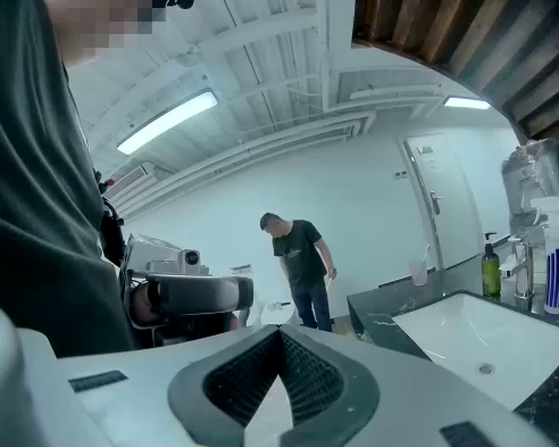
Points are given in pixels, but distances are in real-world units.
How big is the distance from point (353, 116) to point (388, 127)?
0.822 m

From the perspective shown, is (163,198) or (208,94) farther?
(163,198)

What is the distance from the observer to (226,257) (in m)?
2.527

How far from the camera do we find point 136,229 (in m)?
3.009

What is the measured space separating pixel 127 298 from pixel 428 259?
2.946 m

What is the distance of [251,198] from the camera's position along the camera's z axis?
2562mm

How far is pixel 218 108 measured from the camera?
1.785 meters

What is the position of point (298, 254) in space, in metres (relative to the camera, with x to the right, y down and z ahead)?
(0.174, 0.281, 1.555)

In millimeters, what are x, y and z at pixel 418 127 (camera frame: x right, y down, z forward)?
(2254, -1619, 2198)

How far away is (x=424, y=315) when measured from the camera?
0.379 meters

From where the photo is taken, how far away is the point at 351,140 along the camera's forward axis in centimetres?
239.2

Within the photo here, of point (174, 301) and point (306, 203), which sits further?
point (306, 203)

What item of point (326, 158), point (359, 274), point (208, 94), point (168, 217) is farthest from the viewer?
point (168, 217)

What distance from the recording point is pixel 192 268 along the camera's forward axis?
0.620 feet

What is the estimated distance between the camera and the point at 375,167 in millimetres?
2276

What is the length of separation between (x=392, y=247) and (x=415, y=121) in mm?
2166

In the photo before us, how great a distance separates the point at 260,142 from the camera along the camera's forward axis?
2174 mm

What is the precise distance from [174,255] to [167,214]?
3308mm

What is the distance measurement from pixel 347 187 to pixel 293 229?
123.3 cm

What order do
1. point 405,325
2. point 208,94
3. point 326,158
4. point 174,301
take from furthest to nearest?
point 326,158 → point 208,94 → point 405,325 → point 174,301

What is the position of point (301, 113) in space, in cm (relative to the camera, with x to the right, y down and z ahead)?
(30.1, -153.1, 218.8)

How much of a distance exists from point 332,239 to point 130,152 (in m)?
2.718

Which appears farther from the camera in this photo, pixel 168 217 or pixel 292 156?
pixel 168 217
